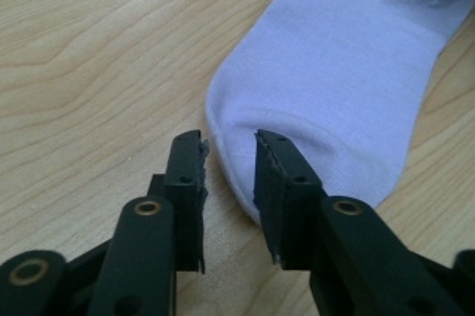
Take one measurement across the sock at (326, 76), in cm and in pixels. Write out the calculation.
Physical size ≈ 8.1 cm
Opposite edges: (244, 39), (414, 116)
Size in the image = √((414 − 244)² + (116 − 39)²) = 187 px
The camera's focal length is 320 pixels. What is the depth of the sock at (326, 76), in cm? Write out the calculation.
Distance from the camera = focal length × physical size ÷ size in the image = 320 × 8.1 ÷ 187 = 13.9 cm
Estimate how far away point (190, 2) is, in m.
0.16
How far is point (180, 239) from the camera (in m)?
0.08
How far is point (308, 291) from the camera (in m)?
0.10
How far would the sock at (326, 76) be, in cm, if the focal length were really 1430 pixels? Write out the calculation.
Distance from the camera = focal length × physical size ÷ size in the image = 1430 × 8.1 ÷ 187 = 61.9 cm
